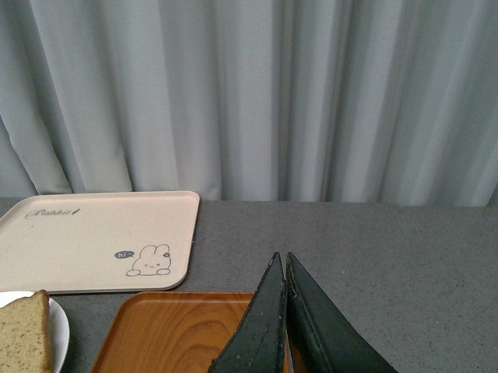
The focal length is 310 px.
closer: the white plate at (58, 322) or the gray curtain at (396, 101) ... the white plate
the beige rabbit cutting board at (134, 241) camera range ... 55.2 centimetres
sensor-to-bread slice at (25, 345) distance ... 32.6 centimetres
